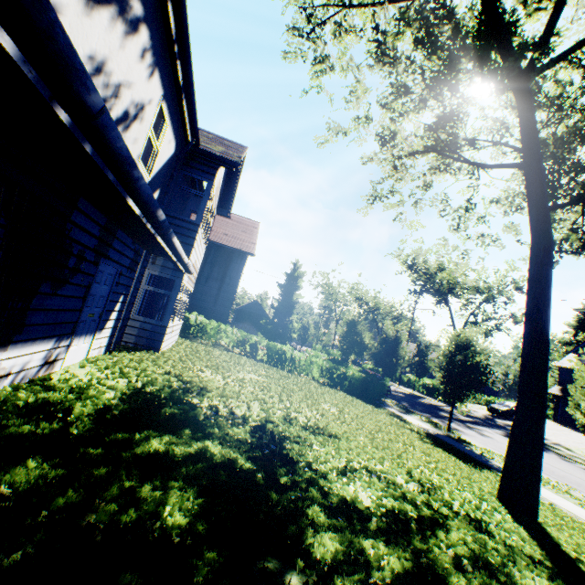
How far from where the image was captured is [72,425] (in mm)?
3590

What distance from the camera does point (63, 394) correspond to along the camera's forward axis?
426 cm

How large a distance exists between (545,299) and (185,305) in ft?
40.3

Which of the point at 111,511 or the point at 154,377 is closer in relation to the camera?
the point at 111,511

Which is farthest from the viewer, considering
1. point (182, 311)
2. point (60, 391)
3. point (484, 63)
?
point (182, 311)

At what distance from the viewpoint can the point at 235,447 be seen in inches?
179

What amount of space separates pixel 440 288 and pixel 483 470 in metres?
35.1

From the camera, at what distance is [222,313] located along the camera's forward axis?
22.4 meters

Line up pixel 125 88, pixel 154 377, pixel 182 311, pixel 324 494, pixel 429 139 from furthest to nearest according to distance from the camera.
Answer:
pixel 429 139, pixel 182 311, pixel 154 377, pixel 125 88, pixel 324 494

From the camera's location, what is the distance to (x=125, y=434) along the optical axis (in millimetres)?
3750

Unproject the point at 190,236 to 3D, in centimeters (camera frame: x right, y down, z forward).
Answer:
(-339, -187, 972)

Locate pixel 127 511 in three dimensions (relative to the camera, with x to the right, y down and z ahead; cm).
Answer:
(-141, 187, 250)

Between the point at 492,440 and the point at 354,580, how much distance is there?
70.0 ft

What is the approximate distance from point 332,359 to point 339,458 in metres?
22.3

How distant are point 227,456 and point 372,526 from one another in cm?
208

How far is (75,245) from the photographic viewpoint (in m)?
4.78

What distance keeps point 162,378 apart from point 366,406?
13119mm

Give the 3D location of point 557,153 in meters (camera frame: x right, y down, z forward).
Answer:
(7.40, -3.90, 8.18)

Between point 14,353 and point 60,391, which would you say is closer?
point 14,353

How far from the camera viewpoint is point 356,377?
67.2 feet

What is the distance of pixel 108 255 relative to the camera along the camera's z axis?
20.2ft

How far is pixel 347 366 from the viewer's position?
24734 millimetres

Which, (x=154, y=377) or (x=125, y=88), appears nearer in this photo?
(x=125, y=88)
